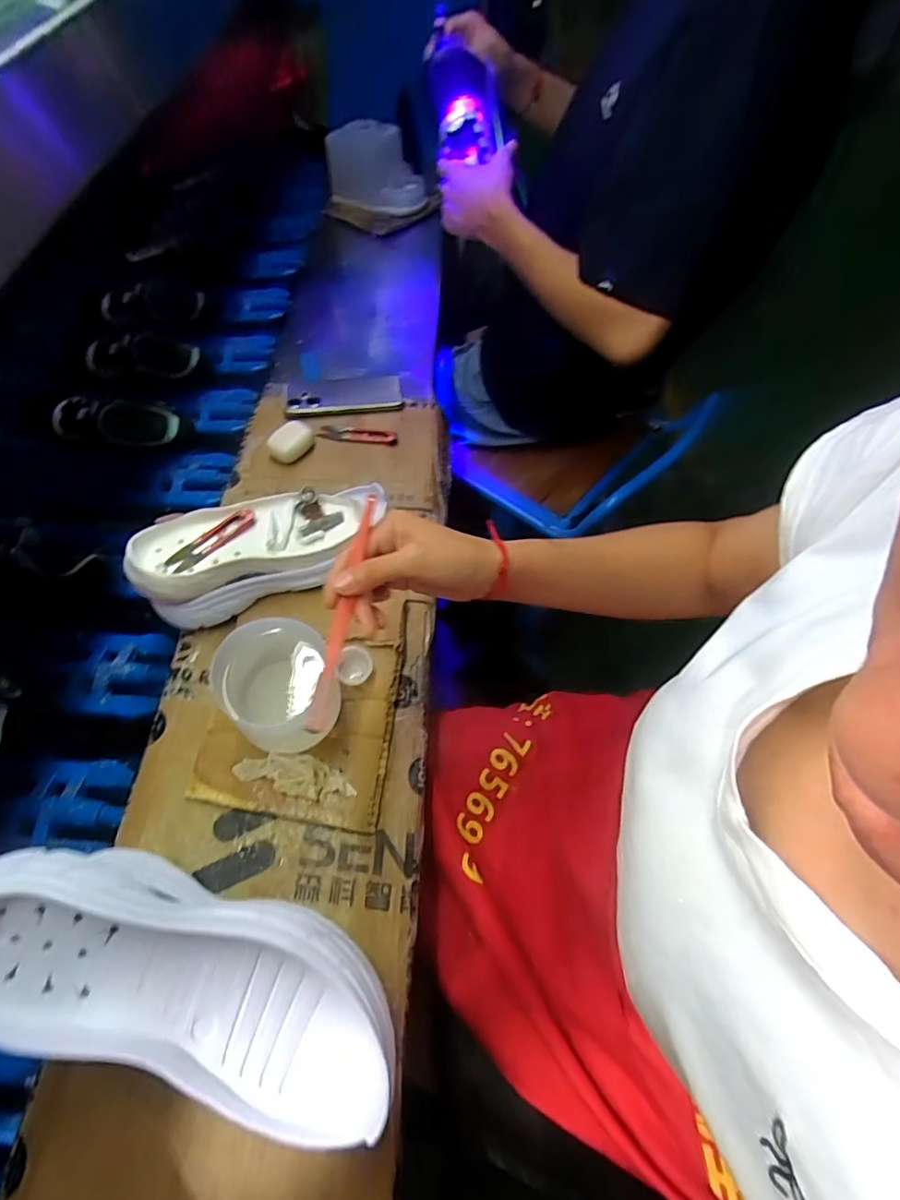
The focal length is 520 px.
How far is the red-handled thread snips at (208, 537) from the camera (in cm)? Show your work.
Edge pixels: (166, 571), (253, 511)
Physical size ≈ 10.3 cm
Apparent size = √((253 − 166)² + (571 − 511)²) = 106 px
Distance from the camera = focal length × physical size / apparent size = 520 × 10.3 / 106 = 50.5 cm
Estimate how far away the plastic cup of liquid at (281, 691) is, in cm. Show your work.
Edge pixels: (275, 617), (275, 752)
Physical size ≈ 11.6 cm
Apparent size = 752 − 617 = 135 px
Distance from the camera = focal length × physical size / apparent size = 520 × 11.6 / 135 = 44.7 cm
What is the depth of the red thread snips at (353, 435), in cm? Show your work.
Edge pixels: (318, 432), (398, 438)
Physical size ≈ 10.4 cm
Apparent size = √((398 − 318)² + (438 − 432)²) = 80 px
Distance from the camera = focal length × physical size / apparent size = 520 × 10.4 / 80 = 67.6 cm
